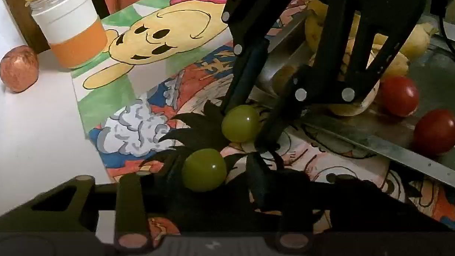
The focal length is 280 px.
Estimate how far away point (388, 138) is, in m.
0.154
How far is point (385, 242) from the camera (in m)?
0.048
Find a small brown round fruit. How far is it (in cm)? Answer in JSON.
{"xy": [18, 66], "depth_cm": 30.1}
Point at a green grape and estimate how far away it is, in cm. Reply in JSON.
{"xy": [203, 168], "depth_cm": 15.3}
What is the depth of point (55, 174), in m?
0.194
